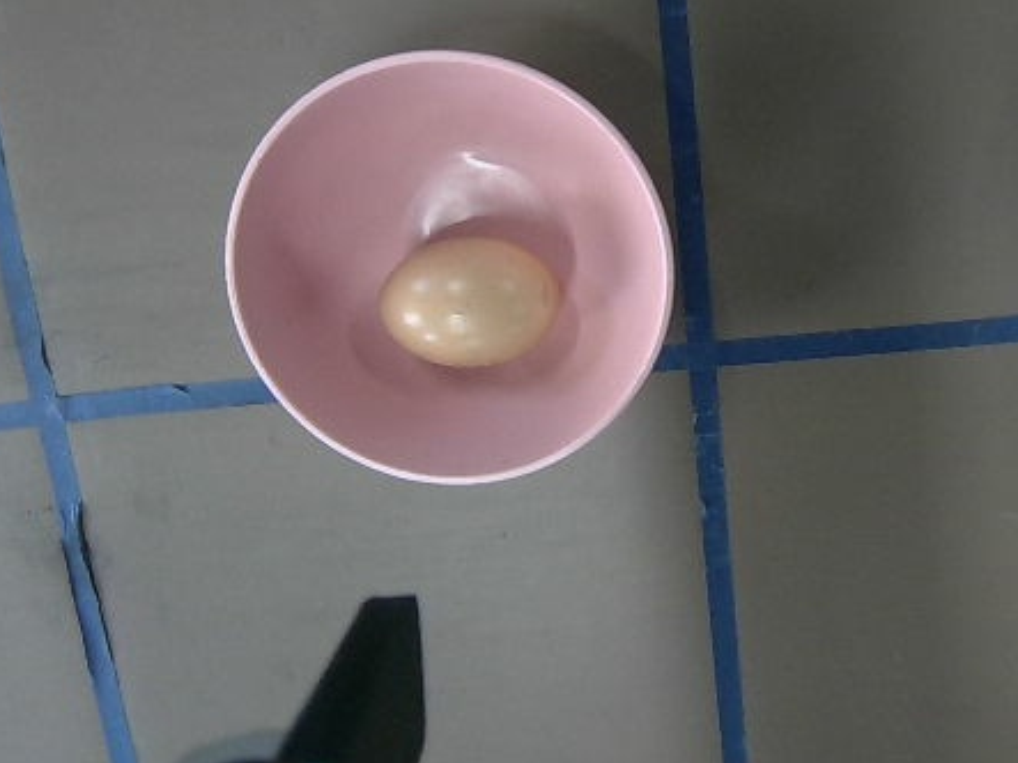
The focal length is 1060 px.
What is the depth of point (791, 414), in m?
0.388
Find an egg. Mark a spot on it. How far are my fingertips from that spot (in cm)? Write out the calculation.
Where the fingertips would meet: pixel (738, 619), depth ≈ 16.0 cm
Egg: pixel (469, 302), depth ≈ 34.3 cm
Ahead = object depth − fingertip depth = 34.3 − 16.0 = 18.3 cm
Right of the fingertips ≈ -7.3 cm
Down from the fingertips ≈ -3.6 cm
Straight-line distance = √(ahead² + right² + down²) = √(18.3² + (-7.3)² + (-3.6)²) = 20.0 cm
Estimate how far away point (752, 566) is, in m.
0.400
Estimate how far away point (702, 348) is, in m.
0.383
